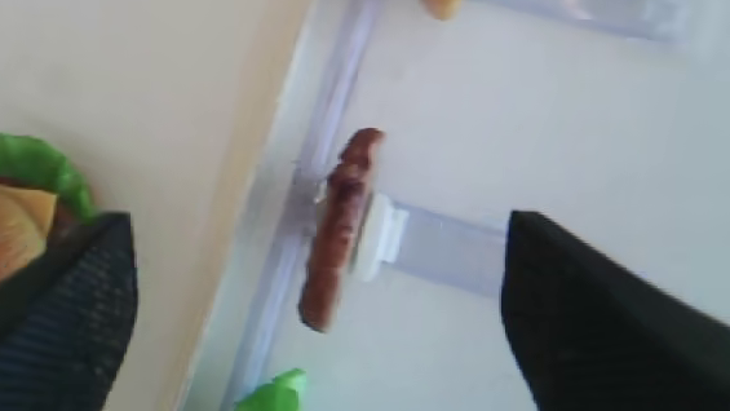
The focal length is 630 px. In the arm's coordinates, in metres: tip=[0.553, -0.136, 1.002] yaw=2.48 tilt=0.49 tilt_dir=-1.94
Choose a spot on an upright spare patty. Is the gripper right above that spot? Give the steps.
Upright spare patty: pixel (336, 228)
Spot straight below the gripper: (364, 217)
Gap right in the picture ≈ -0.010 m
Gap up in the picture ≈ -0.003 m
Picture right, in the arm's axes = (cos(yaw), sin(yaw)) = (cos(2.48), sin(2.48)) = (-0.789, 0.614)
Picture up, in the arm's axes = (-sin(yaw), cos(yaw)) = (-0.614, -0.789)
Move = gap right * picture right + gap up * picture up = -0.010 * (-0.789, 0.614) + (-0.003) * (-0.614, -0.789) = (0.010, -0.004) m
New position = tip + move = (0.553, -0.136) + (0.010, -0.004) = (0.563, -0.140) m
Length of the move = sqrt(0.010^2 + (-0.004)^2) = 0.011 m
Lined up (within 0.02 m)? 0.011 < 0.02, so yes
